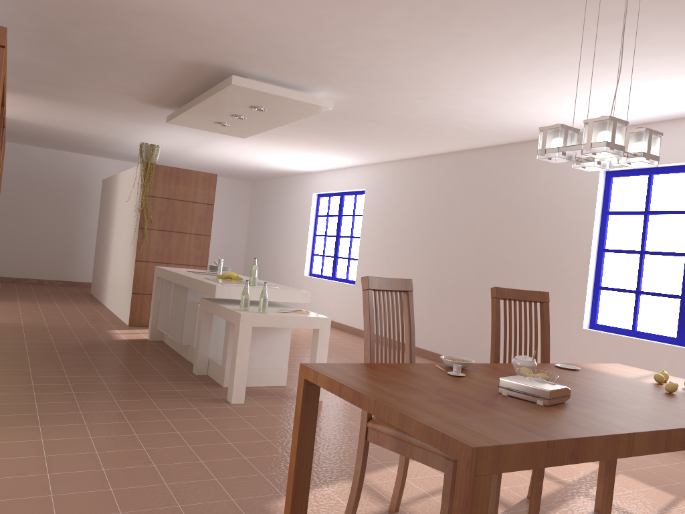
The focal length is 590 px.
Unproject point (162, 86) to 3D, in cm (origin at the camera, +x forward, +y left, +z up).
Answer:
(545, 166, 156)

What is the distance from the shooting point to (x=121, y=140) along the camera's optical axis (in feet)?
29.3

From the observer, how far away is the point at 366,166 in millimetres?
8789

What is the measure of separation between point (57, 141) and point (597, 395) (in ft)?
32.2

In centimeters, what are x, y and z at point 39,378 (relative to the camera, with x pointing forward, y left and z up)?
(435, 222, -89)

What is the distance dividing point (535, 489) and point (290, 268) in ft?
28.0

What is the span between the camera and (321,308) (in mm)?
9613

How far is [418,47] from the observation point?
3774 mm

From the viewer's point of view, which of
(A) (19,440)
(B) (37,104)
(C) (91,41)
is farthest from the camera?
(B) (37,104)

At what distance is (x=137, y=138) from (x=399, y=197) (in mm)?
3914

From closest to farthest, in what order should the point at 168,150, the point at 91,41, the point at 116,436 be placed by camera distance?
the point at 116,436 < the point at 91,41 < the point at 168,150

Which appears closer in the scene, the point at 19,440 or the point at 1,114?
the point at 19,440

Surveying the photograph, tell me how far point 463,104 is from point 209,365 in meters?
3.07

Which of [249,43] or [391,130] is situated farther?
[391,130]

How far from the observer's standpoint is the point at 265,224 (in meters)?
12.0

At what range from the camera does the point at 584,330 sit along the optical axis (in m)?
5.30

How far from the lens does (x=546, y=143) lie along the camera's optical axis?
2.22 m

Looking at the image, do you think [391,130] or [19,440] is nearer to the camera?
[19,440]

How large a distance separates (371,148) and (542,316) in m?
4.75

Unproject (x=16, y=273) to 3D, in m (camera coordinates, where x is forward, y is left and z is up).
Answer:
(10.73, 5.90, -0.30)

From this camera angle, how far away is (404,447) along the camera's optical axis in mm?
2274

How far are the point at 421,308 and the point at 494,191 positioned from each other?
176cm

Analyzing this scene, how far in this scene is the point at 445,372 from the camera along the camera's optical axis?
223 centimetres
